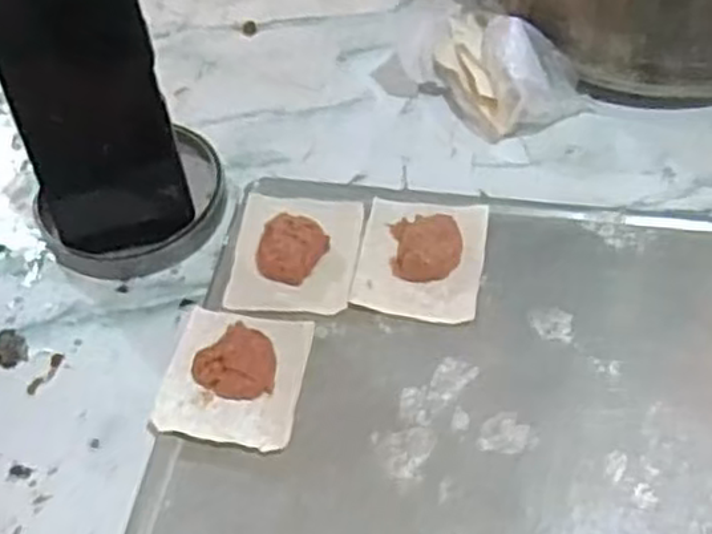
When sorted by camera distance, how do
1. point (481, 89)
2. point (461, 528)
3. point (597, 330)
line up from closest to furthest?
point (461, 528), point (597, 330), point (481, 89)

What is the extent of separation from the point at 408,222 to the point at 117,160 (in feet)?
0.567

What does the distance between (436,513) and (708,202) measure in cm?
26.3

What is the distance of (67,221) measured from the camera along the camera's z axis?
509 mm

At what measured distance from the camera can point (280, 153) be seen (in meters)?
0.590

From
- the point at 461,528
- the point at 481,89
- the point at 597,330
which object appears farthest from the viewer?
the point at 481,89

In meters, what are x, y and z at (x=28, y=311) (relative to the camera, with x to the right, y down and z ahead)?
(-0.190, 0.026, 0.524)

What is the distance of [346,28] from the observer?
0.654 metres

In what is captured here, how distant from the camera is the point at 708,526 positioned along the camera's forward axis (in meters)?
0.414

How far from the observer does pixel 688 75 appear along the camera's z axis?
1.816 feet

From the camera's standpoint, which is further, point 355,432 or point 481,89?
point 481,89

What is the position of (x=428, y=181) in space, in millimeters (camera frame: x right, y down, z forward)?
(47, -56, 571)

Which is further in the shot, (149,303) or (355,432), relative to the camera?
(149,303)

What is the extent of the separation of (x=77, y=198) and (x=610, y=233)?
1.016ft

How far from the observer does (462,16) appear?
2.105ft

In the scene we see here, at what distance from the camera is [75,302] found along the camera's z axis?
0.524 meters

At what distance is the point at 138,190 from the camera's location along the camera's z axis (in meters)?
0.523

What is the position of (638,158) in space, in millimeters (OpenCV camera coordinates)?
(183, -70, 564)

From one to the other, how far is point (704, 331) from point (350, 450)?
205 millimetres

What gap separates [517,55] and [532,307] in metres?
0.172

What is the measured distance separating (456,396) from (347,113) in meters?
0.232

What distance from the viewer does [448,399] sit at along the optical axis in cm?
46.8
